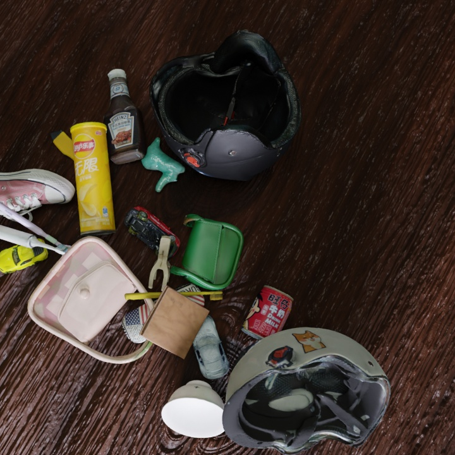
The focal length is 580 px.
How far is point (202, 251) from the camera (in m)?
1.05
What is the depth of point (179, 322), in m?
1.02
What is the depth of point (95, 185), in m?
1.09
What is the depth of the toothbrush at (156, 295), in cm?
105.2
